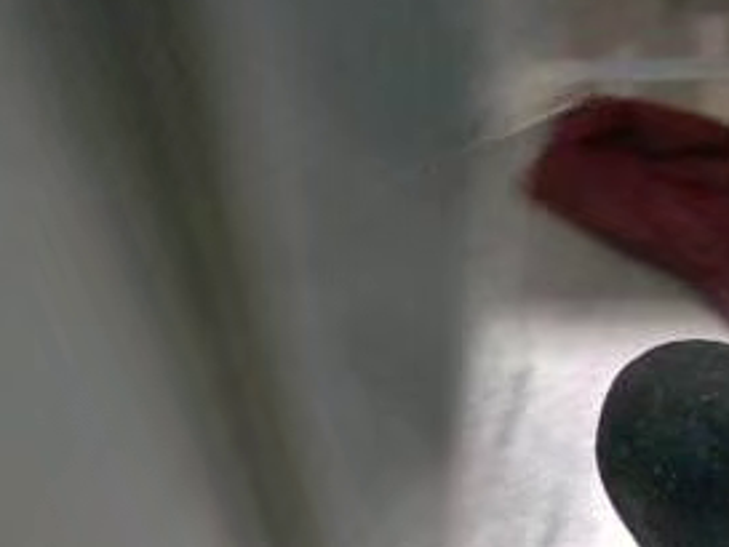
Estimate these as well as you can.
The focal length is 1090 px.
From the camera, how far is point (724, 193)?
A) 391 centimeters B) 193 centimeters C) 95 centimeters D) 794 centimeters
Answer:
C)
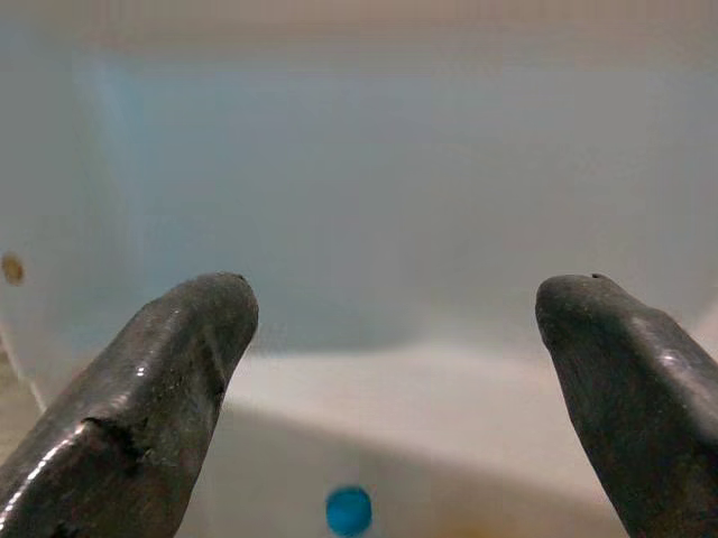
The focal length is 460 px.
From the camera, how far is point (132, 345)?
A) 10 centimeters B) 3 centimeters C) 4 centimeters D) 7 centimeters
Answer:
D)
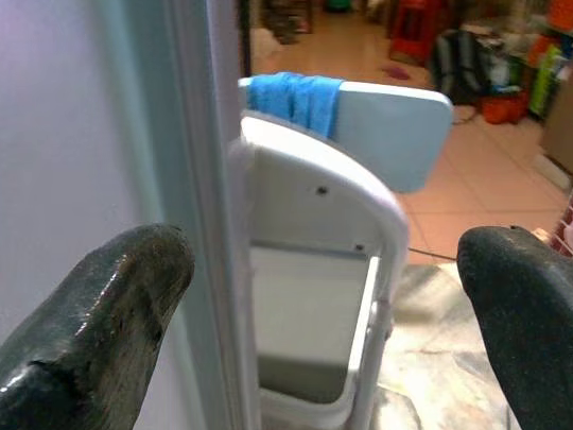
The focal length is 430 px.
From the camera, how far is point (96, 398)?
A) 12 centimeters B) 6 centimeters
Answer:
B)
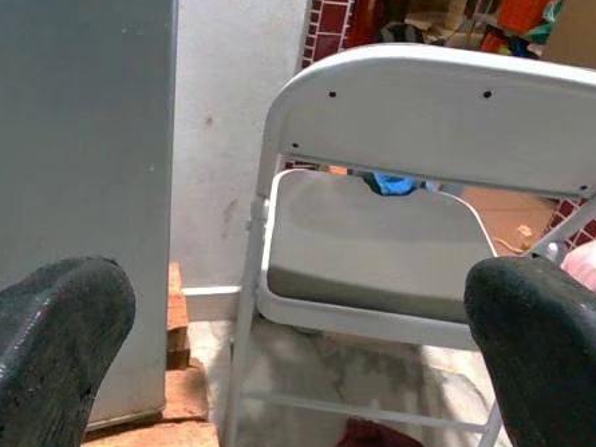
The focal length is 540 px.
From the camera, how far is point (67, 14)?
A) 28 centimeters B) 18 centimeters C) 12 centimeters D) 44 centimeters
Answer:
D)
